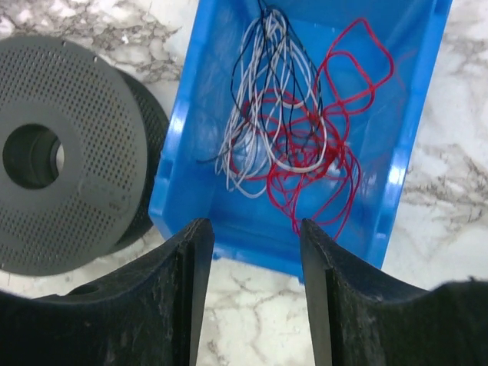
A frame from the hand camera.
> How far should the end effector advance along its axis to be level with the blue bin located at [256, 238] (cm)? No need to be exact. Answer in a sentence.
The fingertips would come level with the blue bin located at [256, 238] after a forward move of 8 cm.
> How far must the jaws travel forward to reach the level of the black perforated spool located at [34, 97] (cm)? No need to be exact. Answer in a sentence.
Counting only the direction the gripper points, the black perforated spool located at [34, 97] is ahead of the jaw tips by 15 cm.
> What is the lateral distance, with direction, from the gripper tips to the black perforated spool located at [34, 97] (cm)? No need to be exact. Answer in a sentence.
Laterally, the black perforated spool located at [34, 97] lies away from the gripper tips by 18 cm left.
